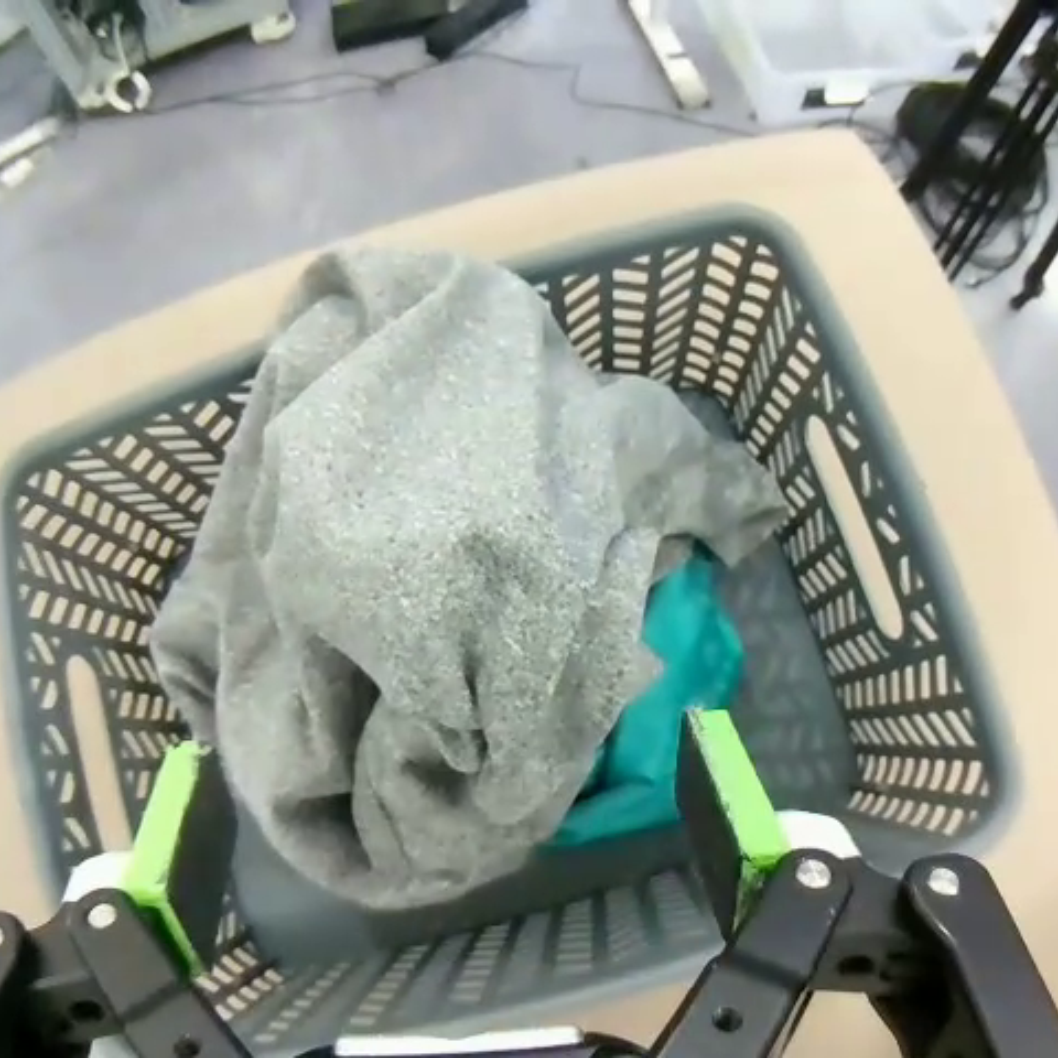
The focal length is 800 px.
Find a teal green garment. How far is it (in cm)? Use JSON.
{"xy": [627, 794], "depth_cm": 32.4}
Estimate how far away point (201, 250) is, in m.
1.262
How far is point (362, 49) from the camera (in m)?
1.405
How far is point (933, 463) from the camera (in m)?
0.388
